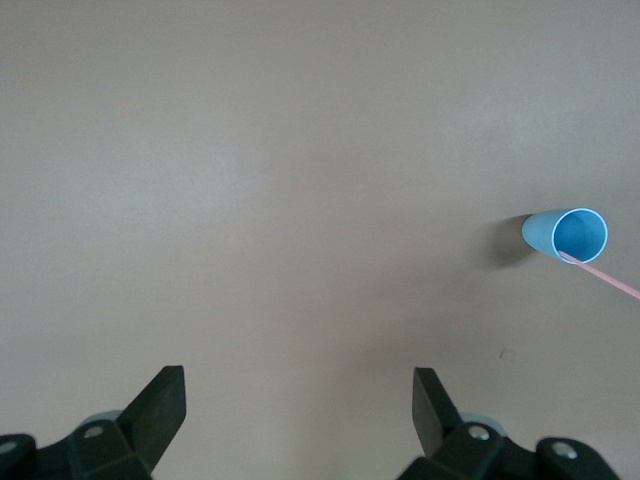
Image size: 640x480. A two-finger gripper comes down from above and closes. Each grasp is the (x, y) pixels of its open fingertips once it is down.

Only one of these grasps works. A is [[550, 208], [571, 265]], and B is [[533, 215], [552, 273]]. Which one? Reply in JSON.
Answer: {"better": "A", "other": "slips"}

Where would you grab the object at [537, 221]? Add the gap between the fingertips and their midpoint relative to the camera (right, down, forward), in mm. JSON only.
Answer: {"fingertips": [[562, 266], [577, 203]], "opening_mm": 90, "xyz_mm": [344, -12, 536]}

